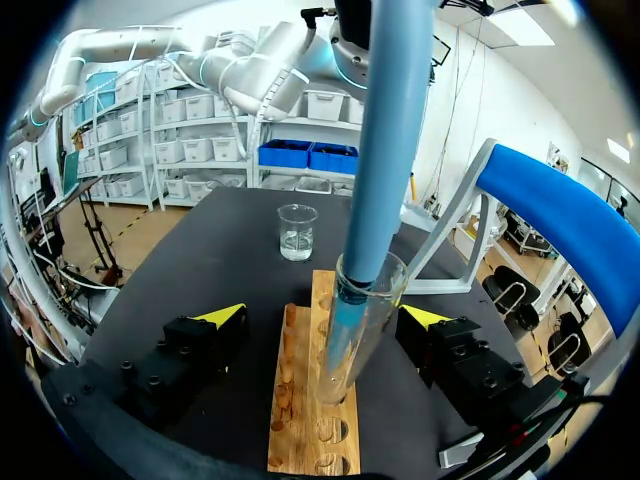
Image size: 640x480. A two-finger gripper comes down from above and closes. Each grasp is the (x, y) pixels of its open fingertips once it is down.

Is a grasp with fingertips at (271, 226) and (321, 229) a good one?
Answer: Yes

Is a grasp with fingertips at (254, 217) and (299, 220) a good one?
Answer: No

